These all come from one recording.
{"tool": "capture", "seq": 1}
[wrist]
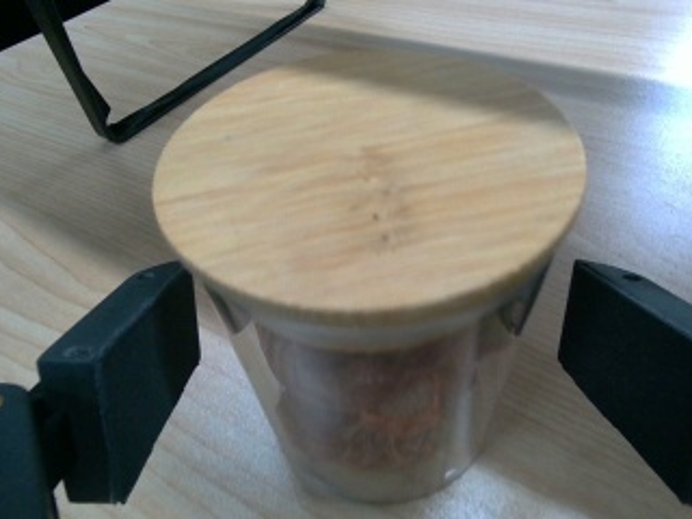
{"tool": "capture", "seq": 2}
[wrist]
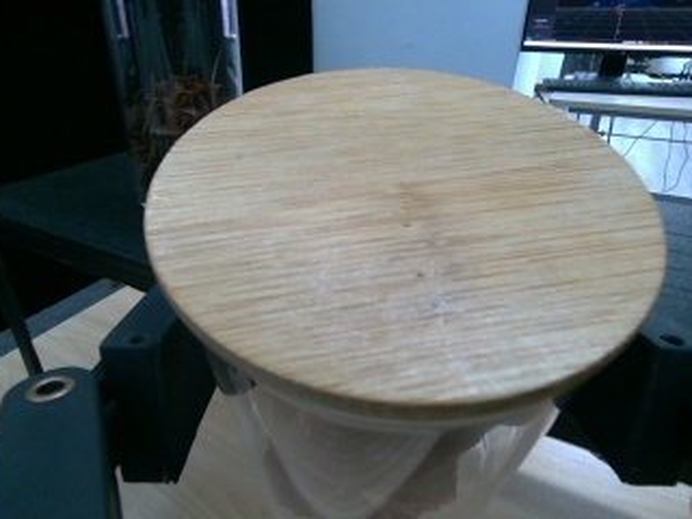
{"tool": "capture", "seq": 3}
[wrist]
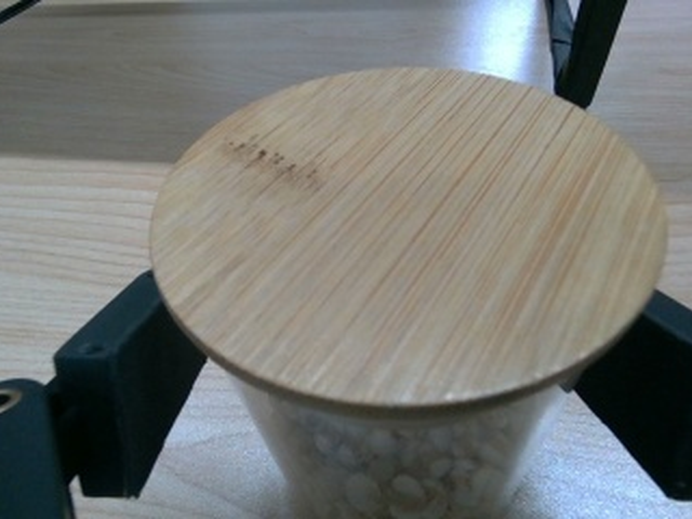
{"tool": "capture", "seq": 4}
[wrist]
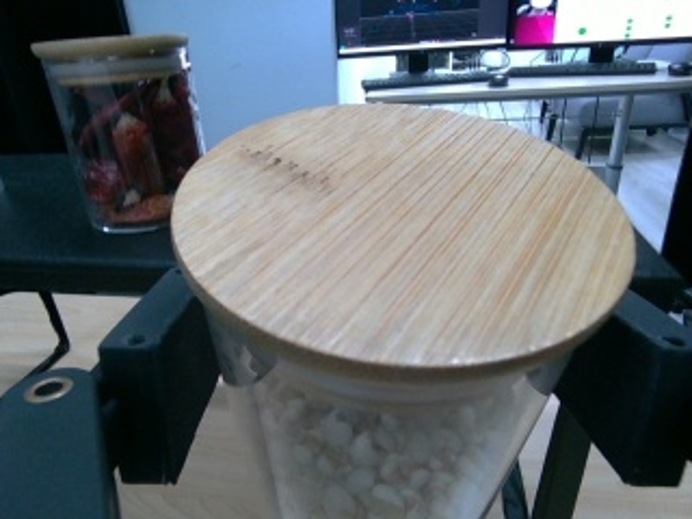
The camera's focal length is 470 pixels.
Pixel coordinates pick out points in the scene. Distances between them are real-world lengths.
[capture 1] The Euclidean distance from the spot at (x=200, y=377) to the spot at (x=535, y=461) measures 3.8 inches.
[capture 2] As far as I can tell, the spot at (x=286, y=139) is 3.1 inches from the camera.
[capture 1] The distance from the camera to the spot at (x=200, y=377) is 5.6 inches.
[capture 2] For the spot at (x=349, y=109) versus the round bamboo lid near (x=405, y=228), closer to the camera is the round bamboo lid near (x=405, y=228).
